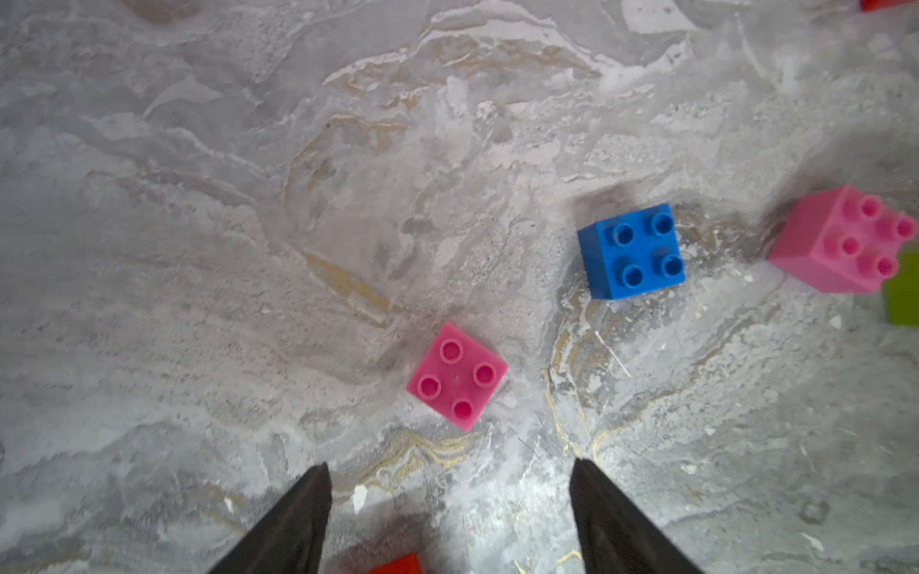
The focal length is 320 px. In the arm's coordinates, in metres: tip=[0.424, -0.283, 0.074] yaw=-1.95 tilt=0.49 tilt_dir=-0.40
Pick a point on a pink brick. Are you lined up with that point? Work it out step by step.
Pink brick: pixel (454, 381)
Where the gripper would land: (450, 427)
Offset right in the image ≈ 0.002 m
Offset up in the image ≈ 0.017 m
Image right, in the arm's axes = (cos(yaw), sin(yaw)) = (cos(-1.95), sin(-1.95)) = (-0.370, -0.929)
Image up, in the arm's axes = (-sin(yaw), cos(yaw)) = (0.929, -0.370)
Move = offset right * image right + offset up * image up = 0.002 * (-0.370, -0.929) + 0.017 * (0.929, -0.370) = (0.015, -0.008) m
Target = tip + move = (0.424, -0.283) + (0.015, -0.008) = (0.439, -0.291) m
Distance to move = sqrt(0.015^2 + (-0.008)^2) = 0.017 m
Lined up (within 0.02 m)? 0.017 < 0.02, so yes
